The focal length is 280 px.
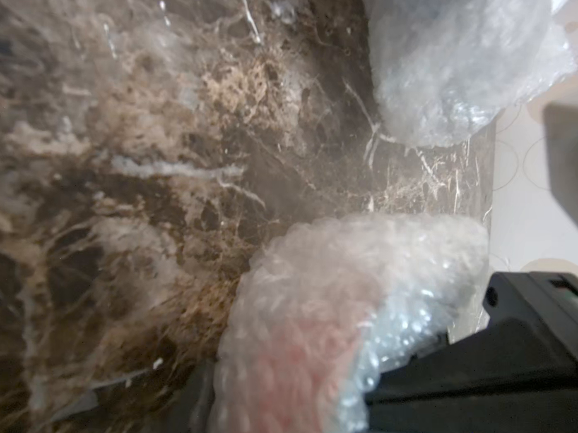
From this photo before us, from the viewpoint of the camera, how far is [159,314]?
0.275ft

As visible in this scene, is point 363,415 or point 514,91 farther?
point 514,91

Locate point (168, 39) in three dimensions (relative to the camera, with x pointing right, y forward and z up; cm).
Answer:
(-3.8, 8.2, 5.1)

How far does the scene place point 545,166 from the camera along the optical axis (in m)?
0.60

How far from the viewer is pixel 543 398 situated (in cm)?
8.3

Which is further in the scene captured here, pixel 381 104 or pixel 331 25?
pixel 381 104

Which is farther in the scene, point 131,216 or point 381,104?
point 381,104

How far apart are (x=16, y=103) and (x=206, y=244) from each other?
0.06 metres

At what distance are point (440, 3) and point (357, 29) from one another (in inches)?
2.04

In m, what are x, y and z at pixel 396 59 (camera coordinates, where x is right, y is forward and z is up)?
(0.054, 0.152, 0.076)

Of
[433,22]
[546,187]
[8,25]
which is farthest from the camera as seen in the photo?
[546,187]

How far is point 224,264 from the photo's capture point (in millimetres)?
103

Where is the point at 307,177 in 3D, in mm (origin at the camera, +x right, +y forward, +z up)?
(8, 139, 18)

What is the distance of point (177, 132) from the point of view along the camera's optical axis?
8.6 cm

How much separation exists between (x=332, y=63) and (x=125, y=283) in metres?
0.14

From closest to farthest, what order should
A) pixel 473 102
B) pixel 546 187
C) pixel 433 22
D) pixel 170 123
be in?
1. pixel 170 123
2. pixel 433 22
3. pixel 473 102
4. pixel 546 187

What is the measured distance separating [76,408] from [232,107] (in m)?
0.10

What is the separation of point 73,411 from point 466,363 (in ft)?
0.38

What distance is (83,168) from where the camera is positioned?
6.6cm

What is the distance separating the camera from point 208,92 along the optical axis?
0.09m

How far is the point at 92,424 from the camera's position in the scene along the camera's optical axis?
70mm

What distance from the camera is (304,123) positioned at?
0.446 ft

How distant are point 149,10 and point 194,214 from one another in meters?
0.06
